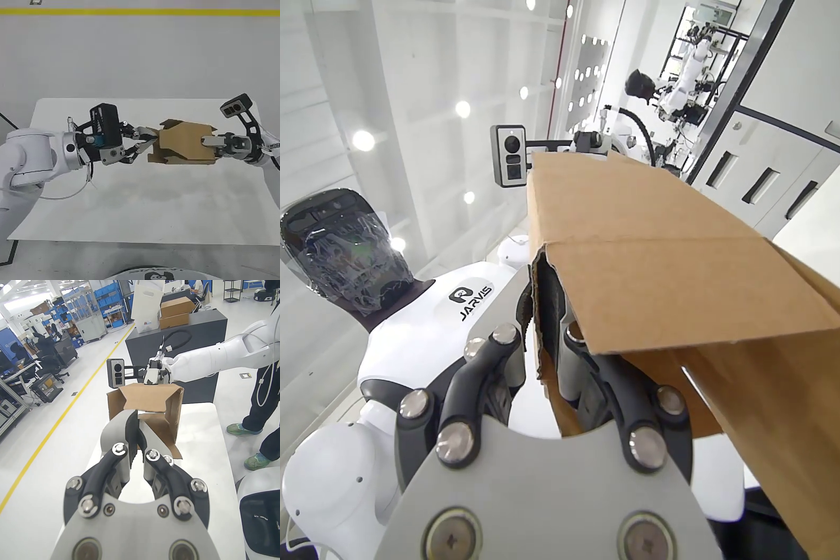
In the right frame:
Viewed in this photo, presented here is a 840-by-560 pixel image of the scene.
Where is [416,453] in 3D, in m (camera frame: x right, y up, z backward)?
(-0.035, -0.042, -0.060)

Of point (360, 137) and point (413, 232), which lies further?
point (413, 232)

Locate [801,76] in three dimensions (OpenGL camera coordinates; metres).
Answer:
(0.620, 0.516, -0.573)

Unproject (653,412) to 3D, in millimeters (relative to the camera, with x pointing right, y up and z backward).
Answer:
(24, -35, -67)

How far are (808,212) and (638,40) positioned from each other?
6.842 meters

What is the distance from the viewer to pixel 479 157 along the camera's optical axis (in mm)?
4481

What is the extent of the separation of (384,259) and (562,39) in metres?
6.920

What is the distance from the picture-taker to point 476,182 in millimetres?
4622

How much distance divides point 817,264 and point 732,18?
22.177 ft

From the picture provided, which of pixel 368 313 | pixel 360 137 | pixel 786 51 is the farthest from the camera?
pixel 360 137

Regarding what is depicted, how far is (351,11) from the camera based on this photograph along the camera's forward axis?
6.986 feet

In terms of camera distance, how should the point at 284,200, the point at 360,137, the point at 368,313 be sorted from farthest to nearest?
the point at 360,137 > the point at 284,200 > the point at 368,313

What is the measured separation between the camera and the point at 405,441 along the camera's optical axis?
2.42 inches

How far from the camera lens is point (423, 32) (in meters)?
2.844

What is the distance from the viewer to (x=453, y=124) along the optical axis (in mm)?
3745

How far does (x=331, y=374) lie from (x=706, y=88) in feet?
21.109

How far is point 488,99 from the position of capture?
4.175 m

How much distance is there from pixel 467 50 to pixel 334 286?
184.65 inches

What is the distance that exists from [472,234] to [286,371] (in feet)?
10.957

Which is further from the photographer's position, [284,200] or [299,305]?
[299,305]

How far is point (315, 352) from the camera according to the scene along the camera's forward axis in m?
3.115

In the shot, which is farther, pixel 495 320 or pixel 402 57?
pixel 402 57

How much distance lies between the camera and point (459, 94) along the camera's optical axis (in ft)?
11.974
